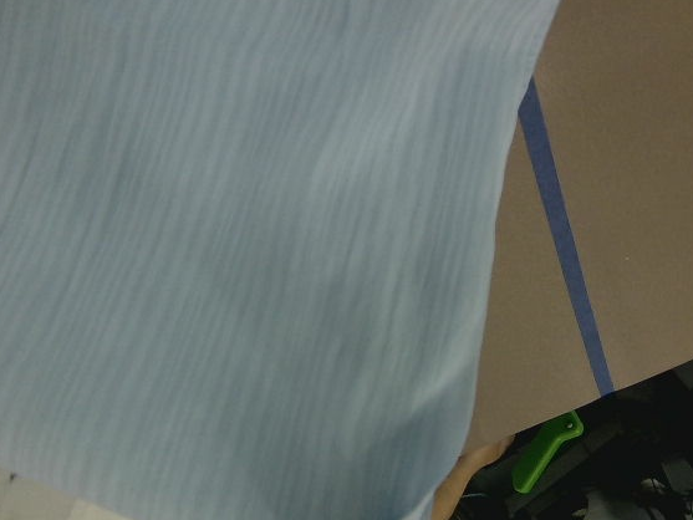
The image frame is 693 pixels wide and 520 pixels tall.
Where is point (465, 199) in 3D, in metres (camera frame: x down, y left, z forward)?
(-0.022, -0.043, 0.211)

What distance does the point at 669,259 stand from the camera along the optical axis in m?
0.33

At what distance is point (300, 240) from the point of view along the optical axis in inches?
8.03

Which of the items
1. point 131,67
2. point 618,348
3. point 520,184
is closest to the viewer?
point 131,67

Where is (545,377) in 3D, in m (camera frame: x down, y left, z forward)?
(0.076, -0.129, 0.374)

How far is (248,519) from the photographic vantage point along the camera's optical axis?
0.19 meters

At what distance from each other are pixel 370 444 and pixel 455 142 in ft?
0.36

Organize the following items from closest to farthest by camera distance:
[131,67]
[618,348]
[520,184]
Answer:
[131,67] → [520,184] → [618,348]

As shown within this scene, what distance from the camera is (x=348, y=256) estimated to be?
205 mm

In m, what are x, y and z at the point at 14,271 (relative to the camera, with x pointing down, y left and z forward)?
(0.004, 0.111, 0.190)

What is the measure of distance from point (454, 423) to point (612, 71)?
0.17m

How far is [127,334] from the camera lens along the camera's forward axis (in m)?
0.20

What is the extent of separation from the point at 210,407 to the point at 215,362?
0.01 meters

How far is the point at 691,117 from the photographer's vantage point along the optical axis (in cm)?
27.3

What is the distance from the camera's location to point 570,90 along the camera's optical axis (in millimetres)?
251

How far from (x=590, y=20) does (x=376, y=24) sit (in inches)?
3.91

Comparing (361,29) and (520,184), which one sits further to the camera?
(520,184)

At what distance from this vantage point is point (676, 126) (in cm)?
27.4

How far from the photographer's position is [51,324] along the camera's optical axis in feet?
0.63

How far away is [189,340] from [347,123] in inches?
3.67

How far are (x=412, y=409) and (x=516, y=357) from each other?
18.1cm

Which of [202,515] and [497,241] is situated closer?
[202,515]

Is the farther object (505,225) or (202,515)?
(505,225)
